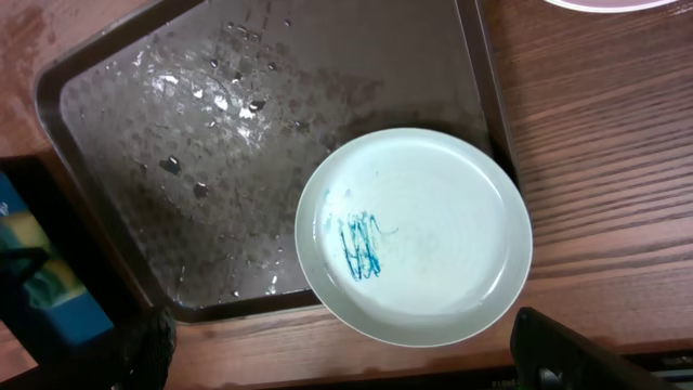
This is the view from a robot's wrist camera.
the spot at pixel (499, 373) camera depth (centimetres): 34
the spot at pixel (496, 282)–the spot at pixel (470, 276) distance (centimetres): 2
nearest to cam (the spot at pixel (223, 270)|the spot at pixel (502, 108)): spot at pixel (502, 108)
